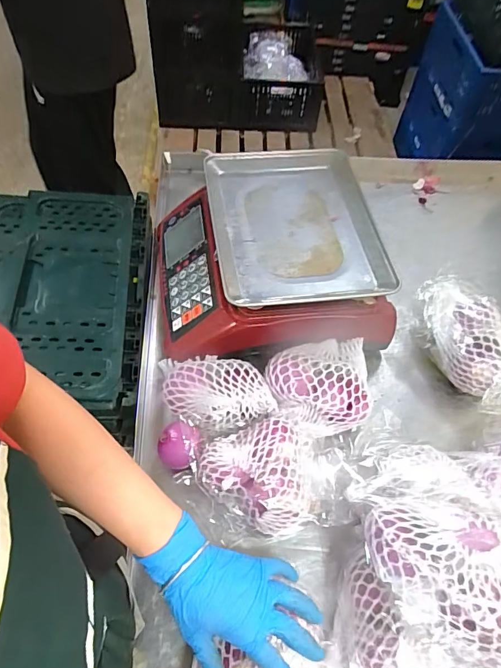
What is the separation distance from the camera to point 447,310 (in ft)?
2.182

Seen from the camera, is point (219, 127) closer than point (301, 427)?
No

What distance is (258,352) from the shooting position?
644mm

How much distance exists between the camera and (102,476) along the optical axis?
35.4 cm

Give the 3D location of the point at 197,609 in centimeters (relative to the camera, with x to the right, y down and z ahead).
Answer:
(-4.7, 24.7, 34.1)

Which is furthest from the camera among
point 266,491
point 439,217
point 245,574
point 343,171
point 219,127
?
point 219,127

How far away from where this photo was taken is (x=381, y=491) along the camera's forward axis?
0.428m

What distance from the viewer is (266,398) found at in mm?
515

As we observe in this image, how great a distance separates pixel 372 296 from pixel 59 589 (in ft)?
1.669

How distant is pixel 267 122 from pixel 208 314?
2.198 metres

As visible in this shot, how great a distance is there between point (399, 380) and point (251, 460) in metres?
0.301

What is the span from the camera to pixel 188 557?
1.179 feet

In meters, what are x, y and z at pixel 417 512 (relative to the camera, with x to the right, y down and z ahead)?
(0.170, 0.184, 0.412)

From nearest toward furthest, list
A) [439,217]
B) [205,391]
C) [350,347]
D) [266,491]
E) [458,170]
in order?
[266,491]
[205,391]
[350,347]
[439,217]
[458,170]

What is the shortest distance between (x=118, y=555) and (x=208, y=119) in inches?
96.20

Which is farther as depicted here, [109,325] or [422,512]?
[109,325]

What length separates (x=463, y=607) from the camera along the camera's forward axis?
353 millimetres

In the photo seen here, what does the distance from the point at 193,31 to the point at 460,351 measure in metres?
2.313

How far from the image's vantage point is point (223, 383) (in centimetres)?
54.0

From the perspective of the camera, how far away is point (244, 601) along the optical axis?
35.1 centimetres

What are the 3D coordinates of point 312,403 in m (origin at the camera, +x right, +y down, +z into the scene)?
(0.083, 0.100, 0.570)

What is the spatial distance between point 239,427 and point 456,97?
6.327 ft
